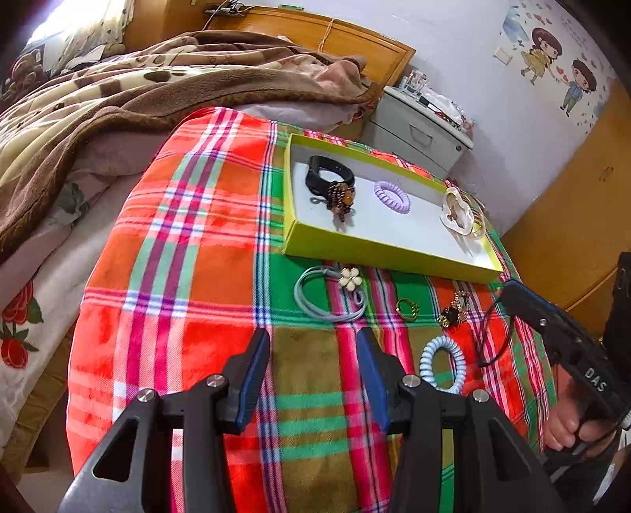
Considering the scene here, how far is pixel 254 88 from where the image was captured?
396 millimetres

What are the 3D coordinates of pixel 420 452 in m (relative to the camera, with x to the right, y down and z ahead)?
(0.029, 0.047, 0.046)

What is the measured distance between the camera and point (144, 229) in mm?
146

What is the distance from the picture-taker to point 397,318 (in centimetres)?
18.4

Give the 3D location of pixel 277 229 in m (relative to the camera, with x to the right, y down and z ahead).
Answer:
(-0.028, -0.034, 0.191)

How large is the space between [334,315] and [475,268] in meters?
0.173

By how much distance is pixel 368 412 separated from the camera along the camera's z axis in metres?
0.133

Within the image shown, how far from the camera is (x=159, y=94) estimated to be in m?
0.266

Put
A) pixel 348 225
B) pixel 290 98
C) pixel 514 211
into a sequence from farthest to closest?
pixel 514 211, pixel 290 98, pixel 348 225

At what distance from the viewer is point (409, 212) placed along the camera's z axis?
0.917ft

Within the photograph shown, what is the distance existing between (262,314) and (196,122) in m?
0.275

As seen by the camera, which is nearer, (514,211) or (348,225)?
(348,225)

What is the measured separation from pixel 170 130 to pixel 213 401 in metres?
0.389

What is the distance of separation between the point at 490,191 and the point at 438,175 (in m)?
0.599

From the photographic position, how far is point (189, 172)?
19.0cm

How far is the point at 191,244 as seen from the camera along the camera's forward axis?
15.6cm

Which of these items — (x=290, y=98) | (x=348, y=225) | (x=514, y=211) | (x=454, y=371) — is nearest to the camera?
(x=454, y=371)

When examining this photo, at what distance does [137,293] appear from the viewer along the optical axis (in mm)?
120

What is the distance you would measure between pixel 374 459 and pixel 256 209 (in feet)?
0.677

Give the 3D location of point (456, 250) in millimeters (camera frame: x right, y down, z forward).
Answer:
(186, -27, 274)

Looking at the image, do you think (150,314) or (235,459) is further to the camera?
(150,314)

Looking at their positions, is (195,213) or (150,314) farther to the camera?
(195,213)

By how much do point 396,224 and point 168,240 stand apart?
22.1 centimetres
